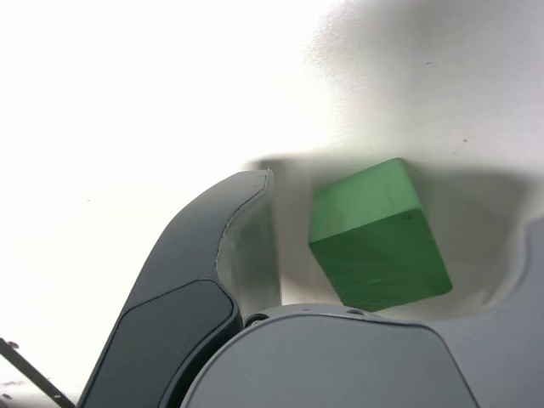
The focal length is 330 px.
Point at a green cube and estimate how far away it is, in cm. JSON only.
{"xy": [372, 244], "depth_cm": 11.1}
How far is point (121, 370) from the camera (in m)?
0.060
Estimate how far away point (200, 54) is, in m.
0.129
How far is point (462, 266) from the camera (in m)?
0.160
